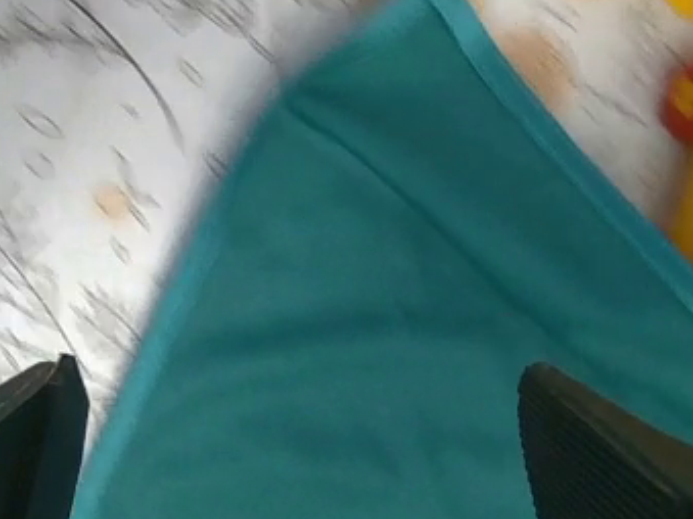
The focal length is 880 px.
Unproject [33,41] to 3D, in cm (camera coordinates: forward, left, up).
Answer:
(22.8, 8.3, 5.7)

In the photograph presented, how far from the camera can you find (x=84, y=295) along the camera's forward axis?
0.25m

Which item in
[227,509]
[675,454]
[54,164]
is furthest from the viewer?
[227,509]

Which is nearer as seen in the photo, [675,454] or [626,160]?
[675,454]

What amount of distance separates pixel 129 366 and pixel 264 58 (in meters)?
0.10

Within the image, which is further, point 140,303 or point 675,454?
point 140,303

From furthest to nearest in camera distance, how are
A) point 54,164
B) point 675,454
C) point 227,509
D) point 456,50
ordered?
point 227,509 → point 456,50 → point 54,164 → point 675,454

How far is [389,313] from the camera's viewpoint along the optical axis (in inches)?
10.88

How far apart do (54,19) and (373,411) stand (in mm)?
152

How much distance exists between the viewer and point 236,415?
0.889 feet

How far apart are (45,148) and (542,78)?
14.9 cm

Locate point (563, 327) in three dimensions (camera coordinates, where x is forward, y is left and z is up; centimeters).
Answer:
(29.1, -7.1, -2.2)

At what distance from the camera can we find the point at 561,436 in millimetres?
124

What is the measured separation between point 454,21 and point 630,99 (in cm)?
6.8

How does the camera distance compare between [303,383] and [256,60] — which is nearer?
[256,60]

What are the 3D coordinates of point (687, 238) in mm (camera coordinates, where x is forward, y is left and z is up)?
(284, -108, 7)

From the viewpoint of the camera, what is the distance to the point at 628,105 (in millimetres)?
284

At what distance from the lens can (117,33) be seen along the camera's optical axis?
234 mm

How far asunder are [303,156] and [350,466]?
103 mm

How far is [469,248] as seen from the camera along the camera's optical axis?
277mm

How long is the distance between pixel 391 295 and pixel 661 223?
9.3 cm

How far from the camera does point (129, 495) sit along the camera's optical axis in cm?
26.7

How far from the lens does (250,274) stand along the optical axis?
26.1 centimetres
